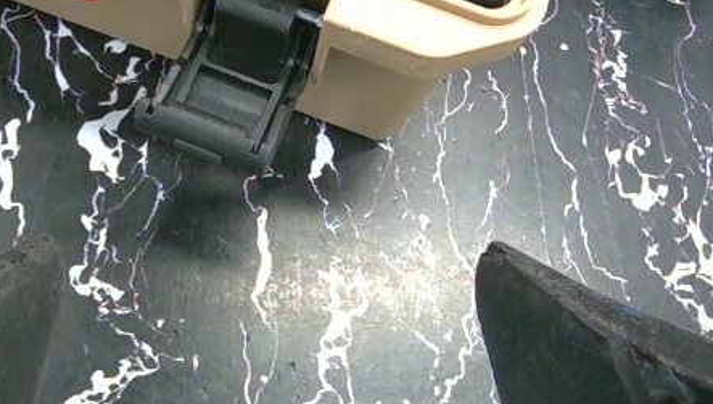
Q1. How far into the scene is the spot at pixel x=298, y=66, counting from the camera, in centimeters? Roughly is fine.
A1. 27 centimeters

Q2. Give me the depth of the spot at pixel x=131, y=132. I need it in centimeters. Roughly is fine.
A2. 39 centimeters

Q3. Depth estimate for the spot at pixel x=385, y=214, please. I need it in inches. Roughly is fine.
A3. 16 inches

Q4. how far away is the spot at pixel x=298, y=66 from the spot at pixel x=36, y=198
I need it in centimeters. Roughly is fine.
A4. 19 centimeters

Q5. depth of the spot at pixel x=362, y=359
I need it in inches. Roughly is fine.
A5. 15 inches

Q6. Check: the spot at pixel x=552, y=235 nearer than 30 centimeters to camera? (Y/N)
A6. N

